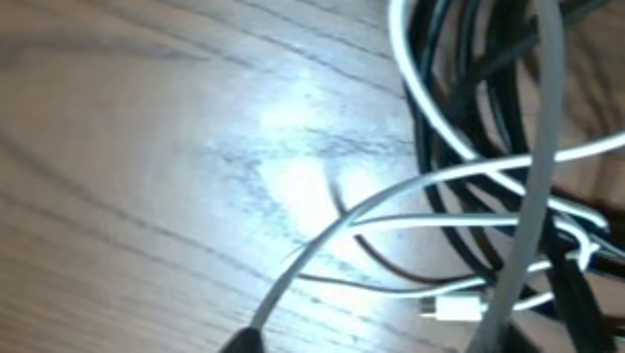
Please verify whether the lens is less than 10 centimeters from the spot at (240, 103).
[A] Yes [B] No
=> [B] No
Let me know the depth of the spot at (615, 288).
[A] 109.2 centimeters [B] 23.7 centimeters [C] 39.5 centimeters [D] 65.7 centimeters
=> [B] 23.7 centimeters
Estimate the camera's range to the spot at (351, 148).
[A] 23.5 centimeters [B] 65.2 centimeters [C] 39.2 centimeters [D] 14.1 centimeters
=> [A] 23.5 centimeters
